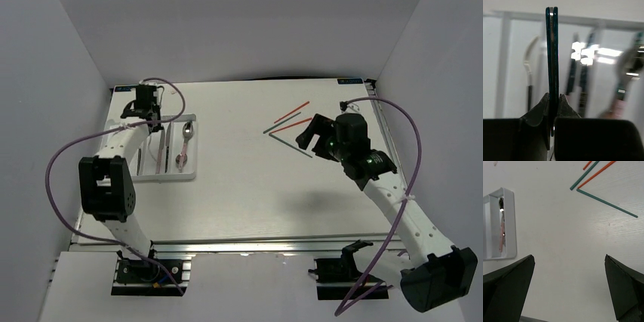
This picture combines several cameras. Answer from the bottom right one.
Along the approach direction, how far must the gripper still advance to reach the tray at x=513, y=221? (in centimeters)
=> 29.9 centimeters
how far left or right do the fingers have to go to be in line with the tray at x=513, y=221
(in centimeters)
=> 23.4 centimeters left
